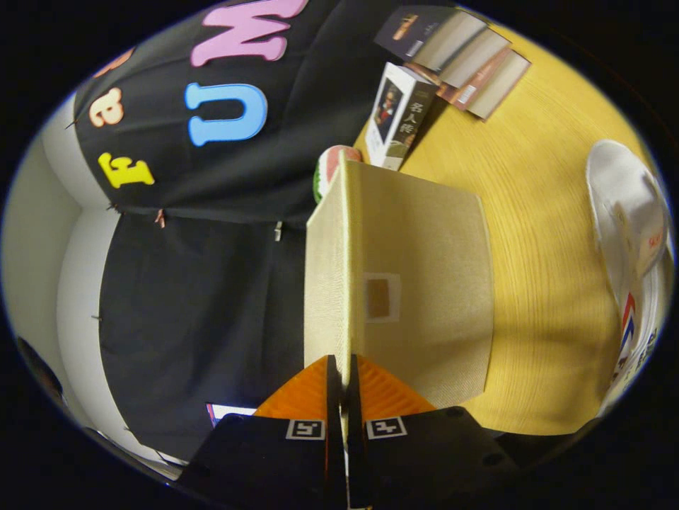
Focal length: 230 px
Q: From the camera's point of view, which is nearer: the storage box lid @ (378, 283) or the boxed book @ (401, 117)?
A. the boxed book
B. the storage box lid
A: B
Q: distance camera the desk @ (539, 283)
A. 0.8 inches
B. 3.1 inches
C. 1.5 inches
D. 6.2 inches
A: D
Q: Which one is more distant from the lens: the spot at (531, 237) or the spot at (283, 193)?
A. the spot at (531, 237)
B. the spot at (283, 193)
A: B
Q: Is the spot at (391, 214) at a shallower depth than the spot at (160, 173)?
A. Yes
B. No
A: A
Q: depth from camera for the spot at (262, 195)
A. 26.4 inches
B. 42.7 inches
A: B
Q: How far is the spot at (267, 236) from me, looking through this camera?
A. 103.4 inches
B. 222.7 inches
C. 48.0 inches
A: C
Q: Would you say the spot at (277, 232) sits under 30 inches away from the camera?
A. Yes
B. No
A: B
